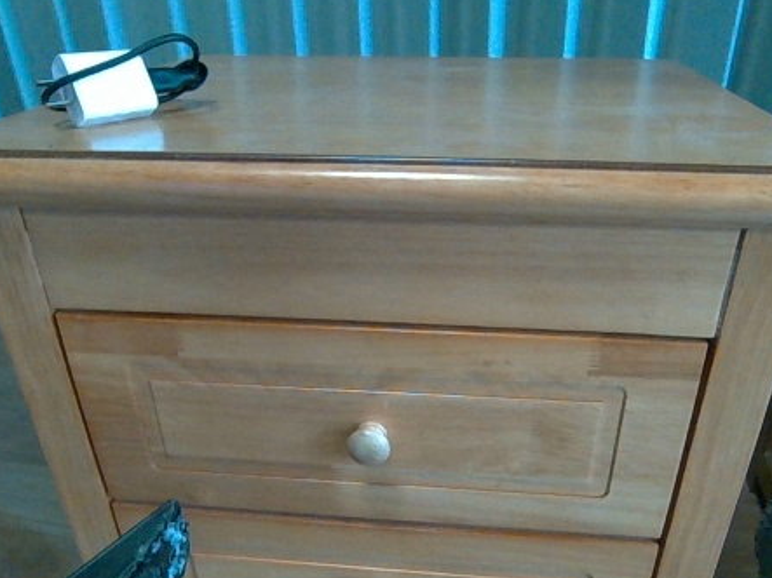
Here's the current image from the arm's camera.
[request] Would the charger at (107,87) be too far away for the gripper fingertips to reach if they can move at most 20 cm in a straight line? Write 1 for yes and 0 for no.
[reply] 1
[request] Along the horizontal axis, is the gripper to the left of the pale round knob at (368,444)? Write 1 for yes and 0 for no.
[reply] 0
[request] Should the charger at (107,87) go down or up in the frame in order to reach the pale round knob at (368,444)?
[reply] down
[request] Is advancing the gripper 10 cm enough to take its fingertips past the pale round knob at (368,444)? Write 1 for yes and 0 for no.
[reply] 0
